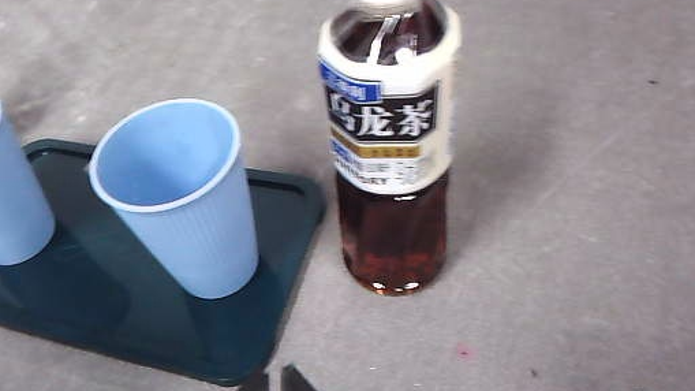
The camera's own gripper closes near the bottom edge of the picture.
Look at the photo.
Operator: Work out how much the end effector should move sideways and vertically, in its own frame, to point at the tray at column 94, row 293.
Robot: 118mm left, 109mm down
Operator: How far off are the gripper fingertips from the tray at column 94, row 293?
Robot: 310mm
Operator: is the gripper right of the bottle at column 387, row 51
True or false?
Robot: false
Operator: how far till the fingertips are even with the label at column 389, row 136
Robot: 174mm
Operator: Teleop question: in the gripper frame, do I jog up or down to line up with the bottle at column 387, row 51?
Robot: up
